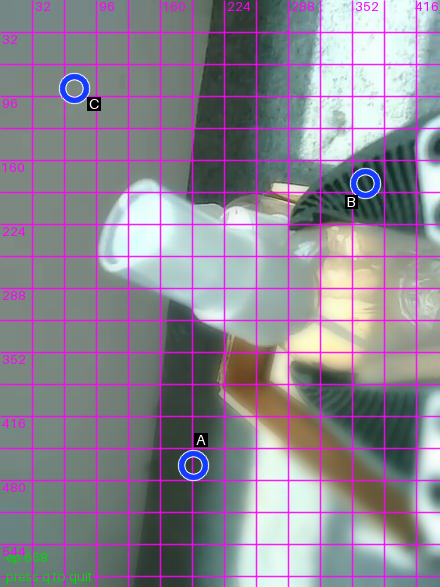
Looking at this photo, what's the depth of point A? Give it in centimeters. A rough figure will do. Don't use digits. thirty-nine centimetres
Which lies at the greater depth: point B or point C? point C
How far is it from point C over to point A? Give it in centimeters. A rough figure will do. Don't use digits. thirty-five centimetres
